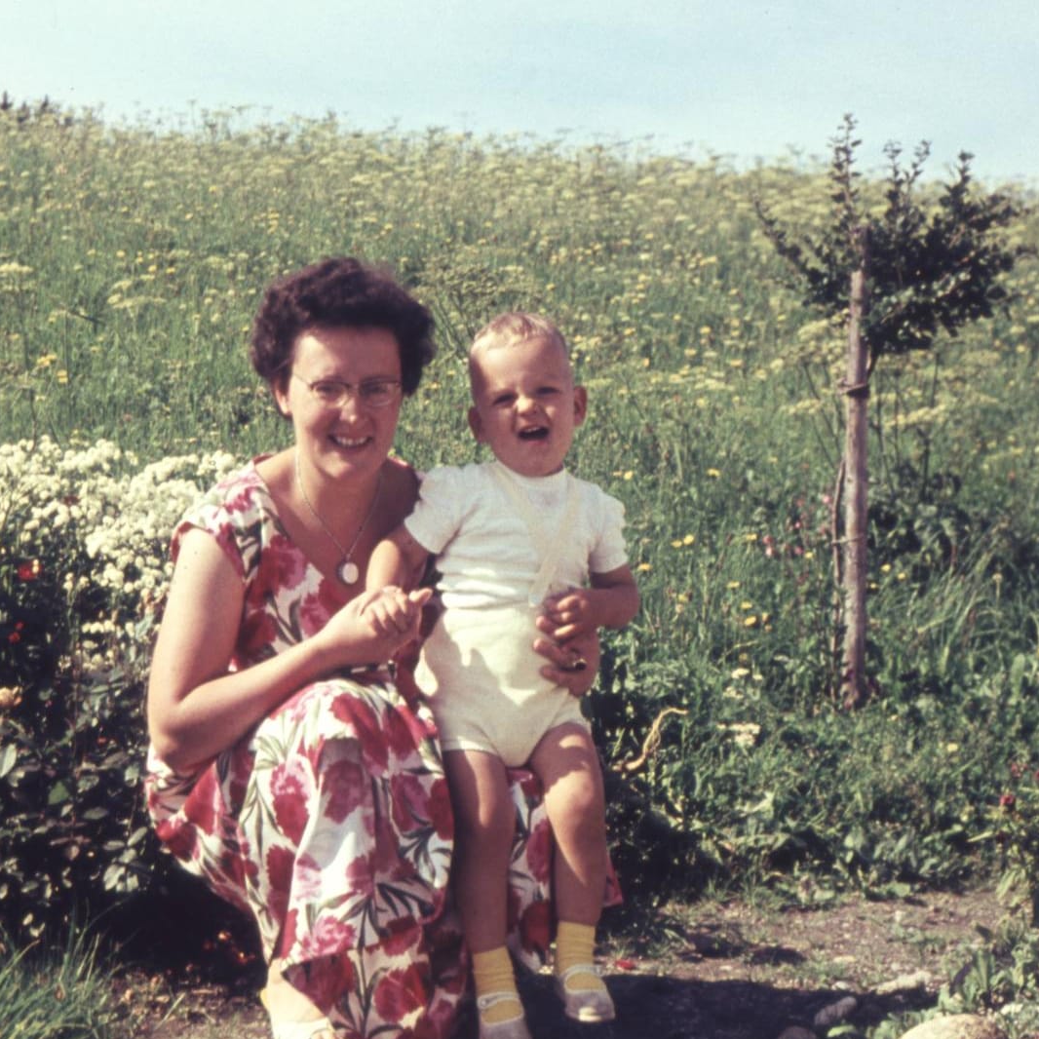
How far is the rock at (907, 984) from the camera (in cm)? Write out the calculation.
Endpoints: (874, 986), (935, 980)
Actual span: about 13.9 cm
Span in the image = sqrt((935 - 874)^2 + (986 - 980)^2) = 61 px
Focal length: about 1510 px
Distance from the camera = focal length * actual span / span in the image = 1510 * 13.9 / 61 = 344.1 cm
